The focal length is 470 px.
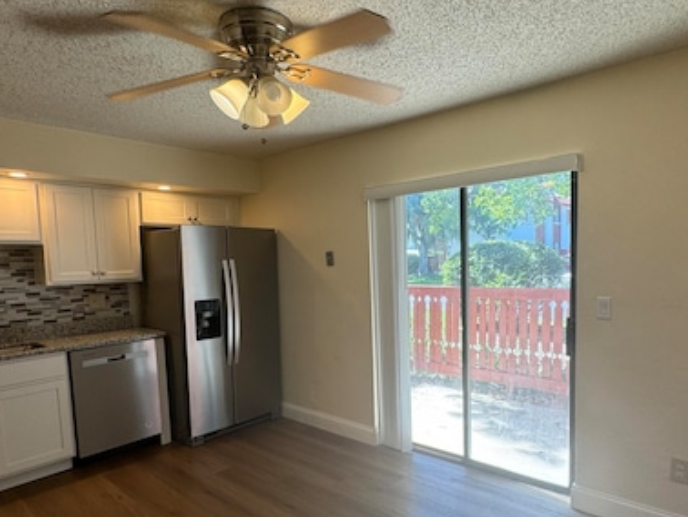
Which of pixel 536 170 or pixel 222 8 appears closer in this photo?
pixel 222 8

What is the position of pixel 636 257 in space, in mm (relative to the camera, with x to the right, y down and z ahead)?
(1416, 6, 2202)

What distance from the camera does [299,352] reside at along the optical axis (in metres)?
4.04

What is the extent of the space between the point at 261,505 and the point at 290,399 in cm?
152

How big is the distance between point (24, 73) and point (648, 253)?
305 cm

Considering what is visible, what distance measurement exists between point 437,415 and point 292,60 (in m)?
2.58

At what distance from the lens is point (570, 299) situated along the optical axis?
251 cm

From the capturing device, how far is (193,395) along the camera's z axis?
141 inches

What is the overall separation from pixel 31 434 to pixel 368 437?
2230mm

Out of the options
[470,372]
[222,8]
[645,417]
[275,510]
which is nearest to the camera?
[222,8]

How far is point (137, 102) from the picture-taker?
276 centimetres

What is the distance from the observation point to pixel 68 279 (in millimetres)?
3447

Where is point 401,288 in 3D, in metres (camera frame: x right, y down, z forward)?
(0.42, 0.23, 3.36)

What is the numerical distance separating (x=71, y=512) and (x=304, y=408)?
1811 mm

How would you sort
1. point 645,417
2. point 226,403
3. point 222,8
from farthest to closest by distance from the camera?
point 226,403 → point 645,417 → point 222,8

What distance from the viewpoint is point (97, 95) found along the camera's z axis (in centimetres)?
267

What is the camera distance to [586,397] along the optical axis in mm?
2351

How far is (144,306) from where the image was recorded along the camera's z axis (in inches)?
158

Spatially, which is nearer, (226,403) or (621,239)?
(621,239)

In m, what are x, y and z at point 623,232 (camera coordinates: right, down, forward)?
(1.37, -0.12, 2.25)

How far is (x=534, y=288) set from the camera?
276 cm

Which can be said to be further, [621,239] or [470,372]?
[470,372]

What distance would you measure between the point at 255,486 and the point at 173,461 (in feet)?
2.63
